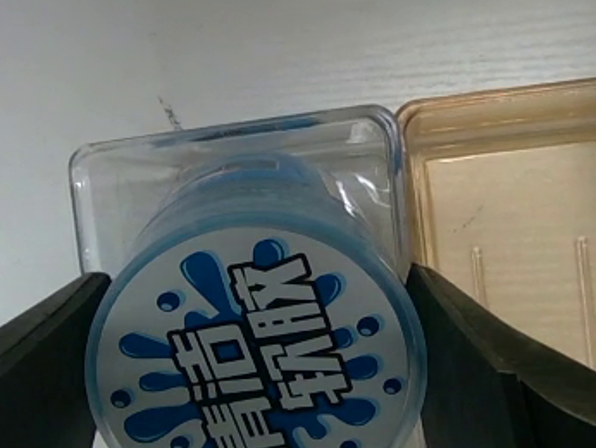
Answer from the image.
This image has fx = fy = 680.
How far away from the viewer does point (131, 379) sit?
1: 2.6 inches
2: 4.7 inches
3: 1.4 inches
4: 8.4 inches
2: 4.7 inches
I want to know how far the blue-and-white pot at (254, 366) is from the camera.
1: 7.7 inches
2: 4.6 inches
2: 4.6 inches
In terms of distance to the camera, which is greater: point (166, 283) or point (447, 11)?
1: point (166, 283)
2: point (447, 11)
2: point (447, 11)
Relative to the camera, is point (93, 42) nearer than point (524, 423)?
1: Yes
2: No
2: No
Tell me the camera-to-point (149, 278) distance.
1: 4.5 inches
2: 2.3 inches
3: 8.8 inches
1: 4.5 inches
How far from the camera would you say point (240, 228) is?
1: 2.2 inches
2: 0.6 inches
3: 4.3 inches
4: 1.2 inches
3: 4.3 inches
